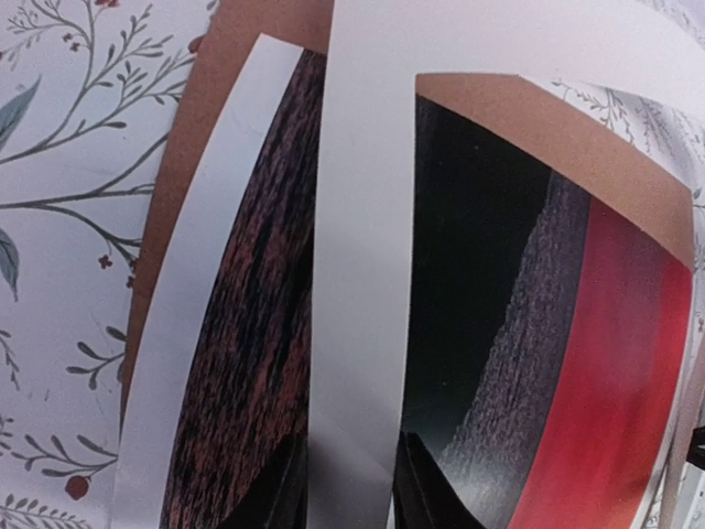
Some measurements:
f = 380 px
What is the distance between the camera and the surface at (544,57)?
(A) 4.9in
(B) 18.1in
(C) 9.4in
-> A
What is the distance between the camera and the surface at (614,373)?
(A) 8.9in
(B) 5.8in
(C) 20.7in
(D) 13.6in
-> B
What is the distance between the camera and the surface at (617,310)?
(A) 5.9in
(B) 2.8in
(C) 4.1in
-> A
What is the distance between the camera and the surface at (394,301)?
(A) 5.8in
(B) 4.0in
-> B
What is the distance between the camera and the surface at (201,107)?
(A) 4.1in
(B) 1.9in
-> A
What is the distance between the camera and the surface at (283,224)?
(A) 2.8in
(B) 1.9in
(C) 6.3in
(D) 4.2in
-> D
